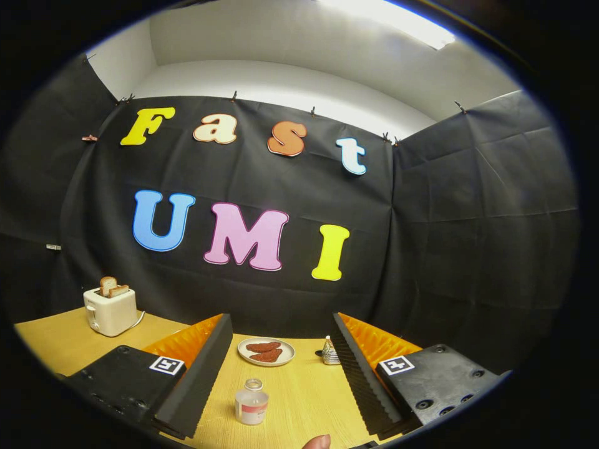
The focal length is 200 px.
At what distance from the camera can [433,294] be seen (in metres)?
0.704

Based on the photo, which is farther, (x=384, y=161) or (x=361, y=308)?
(x=384, y=161)

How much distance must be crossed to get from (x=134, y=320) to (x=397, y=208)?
1.407 meters

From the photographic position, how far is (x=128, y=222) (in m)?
0.745

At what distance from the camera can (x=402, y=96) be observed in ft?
5.296

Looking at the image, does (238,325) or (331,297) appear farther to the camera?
(331,297)

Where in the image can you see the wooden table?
[62,346]

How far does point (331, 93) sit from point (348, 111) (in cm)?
29.0

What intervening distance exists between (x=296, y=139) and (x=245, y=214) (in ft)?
1.836

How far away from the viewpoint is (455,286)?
621mm

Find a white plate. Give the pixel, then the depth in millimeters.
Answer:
(267,351), 559 millimeters

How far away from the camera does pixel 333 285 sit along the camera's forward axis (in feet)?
3.036

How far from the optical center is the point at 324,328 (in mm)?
879

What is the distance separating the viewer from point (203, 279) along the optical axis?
0.793 m

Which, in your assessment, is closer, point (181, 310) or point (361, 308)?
point (181, 310)

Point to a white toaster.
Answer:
(110, 311)

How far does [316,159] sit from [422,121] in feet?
5.305

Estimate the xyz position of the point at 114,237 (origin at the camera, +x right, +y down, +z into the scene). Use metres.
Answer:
(-0.921, 0.065, 0.711)

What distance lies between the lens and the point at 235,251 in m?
0.848

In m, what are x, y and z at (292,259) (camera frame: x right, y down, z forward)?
(-0.031, 0.177, 0.902)
